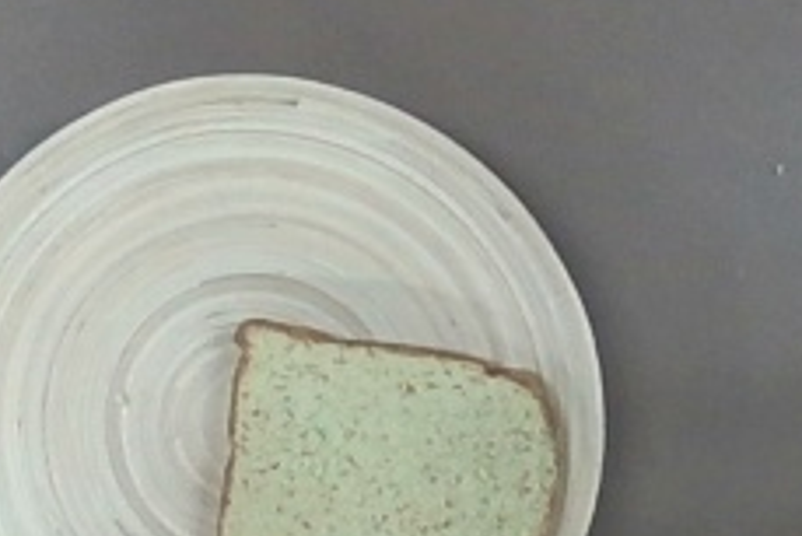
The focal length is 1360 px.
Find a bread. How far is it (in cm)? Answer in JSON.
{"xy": [393, 478], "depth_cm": 58.4}
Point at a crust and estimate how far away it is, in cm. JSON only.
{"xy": [267, 324], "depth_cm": 59.9}
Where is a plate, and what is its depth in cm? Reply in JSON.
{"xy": [197, 208], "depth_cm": 60.1}
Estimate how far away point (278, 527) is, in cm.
59.2
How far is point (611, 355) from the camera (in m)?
0.63
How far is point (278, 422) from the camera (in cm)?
59.2
